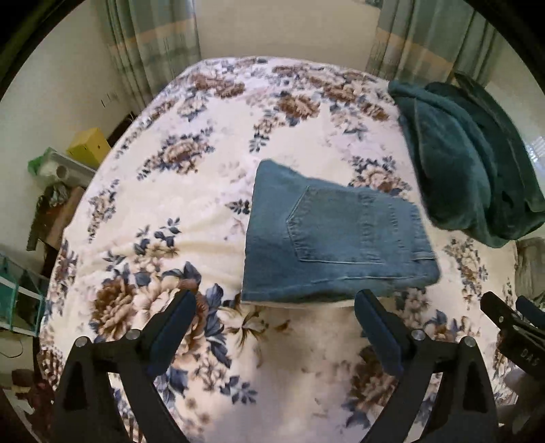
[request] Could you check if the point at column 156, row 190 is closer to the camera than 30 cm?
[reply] no
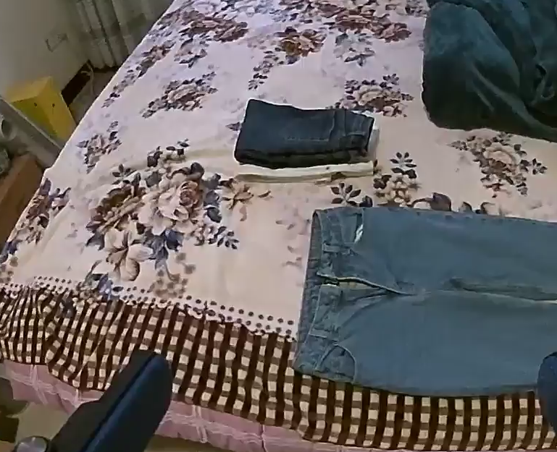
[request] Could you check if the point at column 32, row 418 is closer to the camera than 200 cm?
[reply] yes
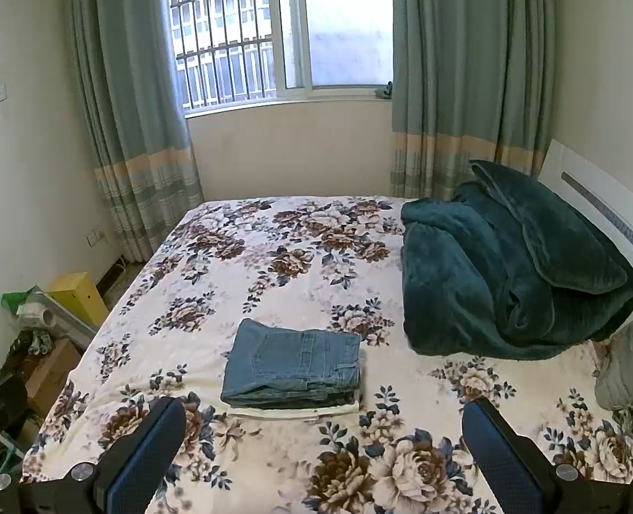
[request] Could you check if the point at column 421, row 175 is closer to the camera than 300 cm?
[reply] yes
